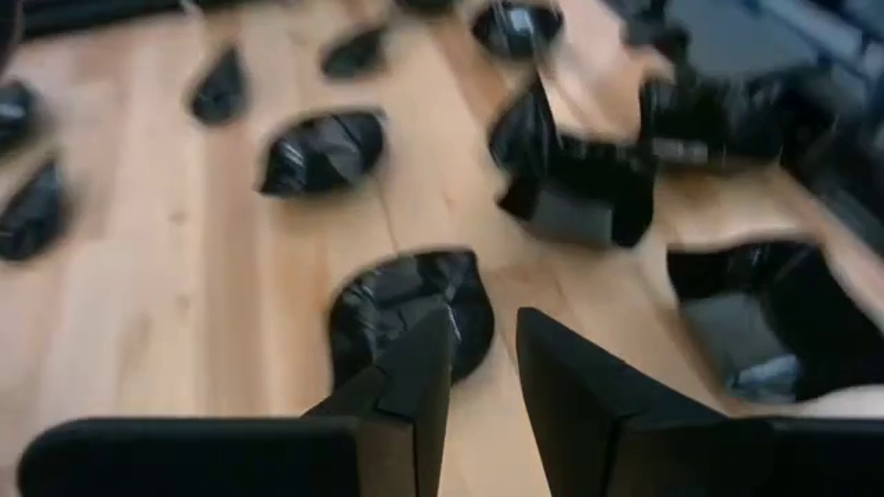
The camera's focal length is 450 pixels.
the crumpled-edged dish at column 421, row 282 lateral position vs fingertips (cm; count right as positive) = -2.3
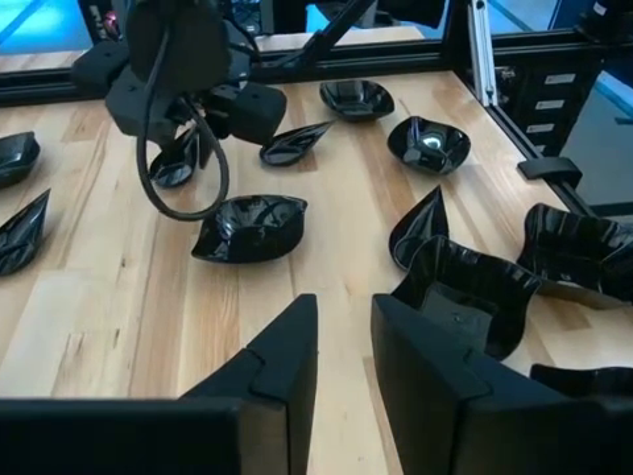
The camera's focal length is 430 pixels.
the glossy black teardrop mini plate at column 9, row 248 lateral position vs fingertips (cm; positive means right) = -27.7
